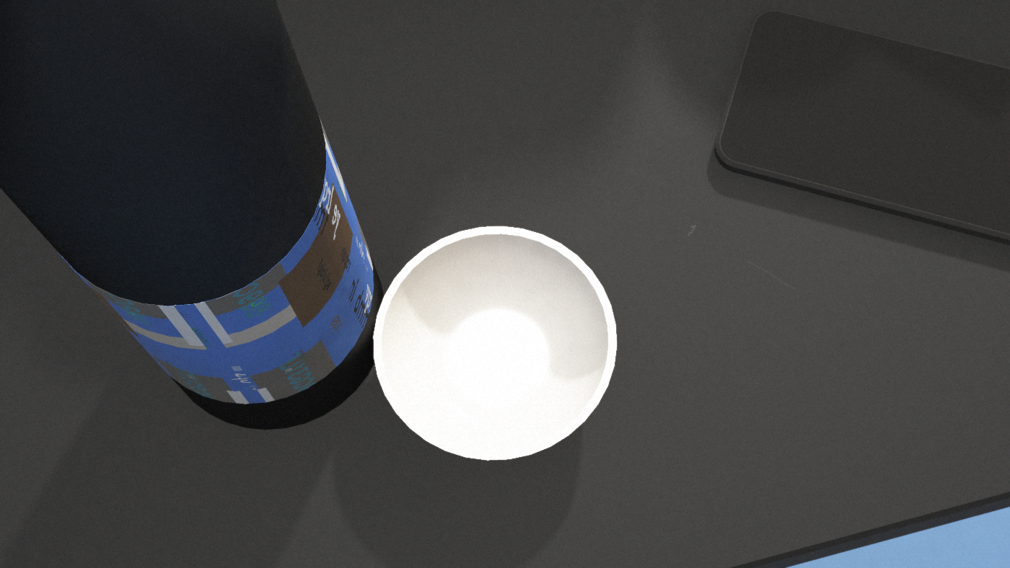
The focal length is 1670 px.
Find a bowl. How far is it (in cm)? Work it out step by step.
Position in the image: (495, 343)
Endpoints: (374, 343), (616, 343)
Apparent size = 616 − 374 = 242 px
Actual size ≈ 8.9 cm
Distance from the camera = focal length × actual size / apparent size = 1670 × 8.9 / 242 = 61.4 cm
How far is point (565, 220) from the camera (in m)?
0.656
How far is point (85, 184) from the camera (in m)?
0.409
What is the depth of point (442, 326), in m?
0.640
